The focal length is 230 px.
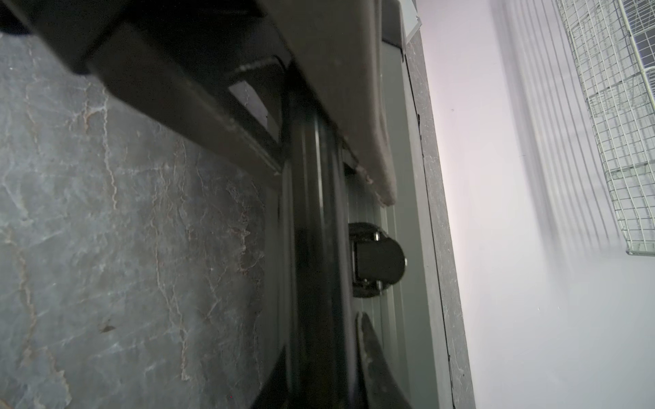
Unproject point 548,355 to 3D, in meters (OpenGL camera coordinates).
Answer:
(0.411, -0.274, -0.429)

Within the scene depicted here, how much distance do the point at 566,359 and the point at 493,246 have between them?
206 millimetres

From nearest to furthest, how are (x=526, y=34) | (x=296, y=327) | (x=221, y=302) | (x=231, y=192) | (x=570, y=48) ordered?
1. (x=296, y=327)
2. (x=221, y=302)
3. (x=231, y=192)
4. (x=570, y=48)
5. (x=526, y=34)

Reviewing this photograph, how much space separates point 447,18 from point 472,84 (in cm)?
21.3

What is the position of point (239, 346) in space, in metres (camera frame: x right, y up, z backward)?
(-0.079, -0.122, -0.202)

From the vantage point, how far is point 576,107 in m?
0.438

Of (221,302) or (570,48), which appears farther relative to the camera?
(570,48)

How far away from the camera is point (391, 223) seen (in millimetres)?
120

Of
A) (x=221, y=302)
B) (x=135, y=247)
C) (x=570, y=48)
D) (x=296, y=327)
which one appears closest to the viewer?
(x=296, y=327)

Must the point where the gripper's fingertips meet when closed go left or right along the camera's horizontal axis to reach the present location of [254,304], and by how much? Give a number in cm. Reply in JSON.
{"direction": "left", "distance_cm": 7.1}

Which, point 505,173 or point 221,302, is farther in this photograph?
point 505,173

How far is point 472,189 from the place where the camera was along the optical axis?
0.549m

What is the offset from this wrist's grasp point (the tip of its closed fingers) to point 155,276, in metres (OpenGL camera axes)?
(-0.131, -0.003, -0.077)

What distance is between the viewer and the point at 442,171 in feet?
1.965

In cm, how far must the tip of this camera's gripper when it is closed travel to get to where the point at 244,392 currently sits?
16.6

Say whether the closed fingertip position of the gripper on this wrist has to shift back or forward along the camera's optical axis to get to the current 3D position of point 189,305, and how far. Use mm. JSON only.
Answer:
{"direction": "forward", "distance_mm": 88}

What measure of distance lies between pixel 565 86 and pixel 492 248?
0.332 m

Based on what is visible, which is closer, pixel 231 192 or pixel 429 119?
pixel 231 192

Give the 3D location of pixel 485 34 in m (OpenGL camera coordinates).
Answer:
(0.387, 0.378, -0.566)

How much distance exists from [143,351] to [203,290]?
1.95 inches

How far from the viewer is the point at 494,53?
21.50 inches

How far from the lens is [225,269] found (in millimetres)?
206

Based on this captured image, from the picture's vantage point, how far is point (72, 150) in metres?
0.154

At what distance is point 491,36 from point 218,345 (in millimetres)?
775

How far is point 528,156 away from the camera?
0.482m

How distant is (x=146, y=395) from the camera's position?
0.158 metres

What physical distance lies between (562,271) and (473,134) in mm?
315
